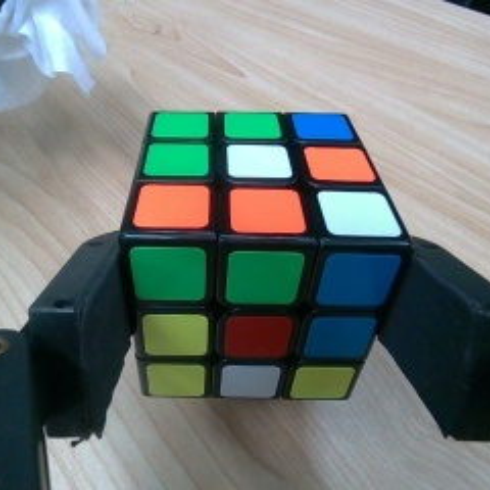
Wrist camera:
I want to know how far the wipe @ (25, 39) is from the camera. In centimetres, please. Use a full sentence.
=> In camera coordinates, the wipe @ (25, 39) has a depth of 16 cm.
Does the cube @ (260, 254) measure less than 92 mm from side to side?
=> Yes
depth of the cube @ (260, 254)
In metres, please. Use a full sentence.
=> From the viewpoint of this photo, the cube @ (260, 254) is 0.08 m away.
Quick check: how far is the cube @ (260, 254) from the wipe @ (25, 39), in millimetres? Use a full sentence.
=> The actual distance between the cube @ (260, 254) and the wipe @ (25, 39) is close to 134 mm.
